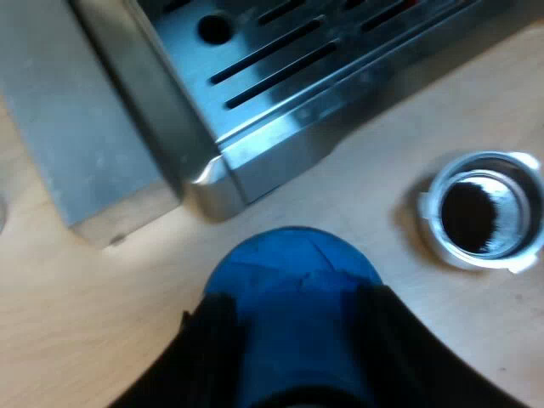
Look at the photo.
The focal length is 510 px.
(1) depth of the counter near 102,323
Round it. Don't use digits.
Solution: twenty-eight centimetres
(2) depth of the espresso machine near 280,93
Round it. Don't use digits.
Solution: twenty-five centimetres
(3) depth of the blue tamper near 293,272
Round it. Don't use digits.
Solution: twelve centimetres
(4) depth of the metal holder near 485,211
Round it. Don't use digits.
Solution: twenty-eight centimetres
